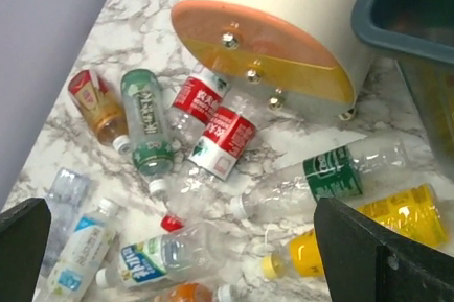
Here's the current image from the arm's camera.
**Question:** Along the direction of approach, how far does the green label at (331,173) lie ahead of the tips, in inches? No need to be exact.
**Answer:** 9 in forward.

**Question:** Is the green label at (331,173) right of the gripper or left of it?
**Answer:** Right, that's it.

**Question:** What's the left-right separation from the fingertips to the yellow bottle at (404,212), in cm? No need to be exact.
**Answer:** Just about 22 cm to the right.

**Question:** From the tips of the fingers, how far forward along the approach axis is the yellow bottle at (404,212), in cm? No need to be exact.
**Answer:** About 17 cm.

